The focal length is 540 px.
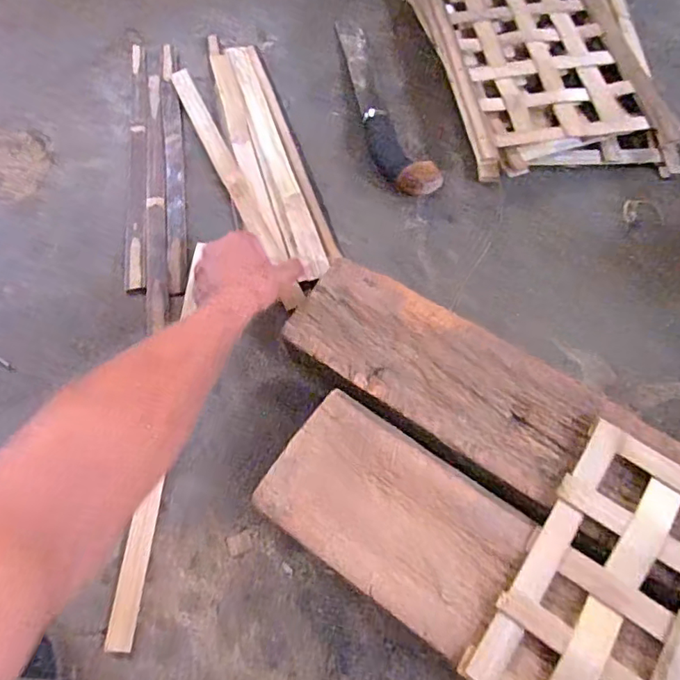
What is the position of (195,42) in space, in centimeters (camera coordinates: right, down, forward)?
(-19.9, -41.1, 73.8)

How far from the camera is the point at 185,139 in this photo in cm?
67.0

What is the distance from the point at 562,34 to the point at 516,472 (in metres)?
0.570

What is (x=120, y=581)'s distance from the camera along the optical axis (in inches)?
18.93

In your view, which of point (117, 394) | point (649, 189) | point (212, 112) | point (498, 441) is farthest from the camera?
point (212, 112)

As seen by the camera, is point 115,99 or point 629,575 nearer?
point 629,575

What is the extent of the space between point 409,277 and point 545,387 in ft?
0.580

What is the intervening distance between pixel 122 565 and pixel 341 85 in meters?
0.596

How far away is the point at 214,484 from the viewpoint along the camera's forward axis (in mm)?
509

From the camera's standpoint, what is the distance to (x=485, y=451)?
1.505 ft

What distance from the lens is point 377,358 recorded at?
49.8 centimetres

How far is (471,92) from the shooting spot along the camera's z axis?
2.055 feet

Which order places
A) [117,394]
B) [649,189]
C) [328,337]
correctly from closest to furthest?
[117,394] < [328,337] < [649,189]

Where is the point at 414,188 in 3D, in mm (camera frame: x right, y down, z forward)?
(86, -173, 609)

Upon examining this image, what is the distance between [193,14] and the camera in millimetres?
761

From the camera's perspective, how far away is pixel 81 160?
26.44 inches

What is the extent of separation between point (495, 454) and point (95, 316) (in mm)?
435

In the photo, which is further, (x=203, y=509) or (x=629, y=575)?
(x=203, y=509)

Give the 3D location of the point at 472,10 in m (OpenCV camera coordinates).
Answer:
(0.177, -0.439, 0.699)

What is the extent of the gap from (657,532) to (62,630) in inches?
18.63

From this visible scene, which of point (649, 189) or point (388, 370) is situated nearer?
point (388, 370)

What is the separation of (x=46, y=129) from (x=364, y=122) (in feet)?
1.329

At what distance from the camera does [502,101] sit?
622 mm
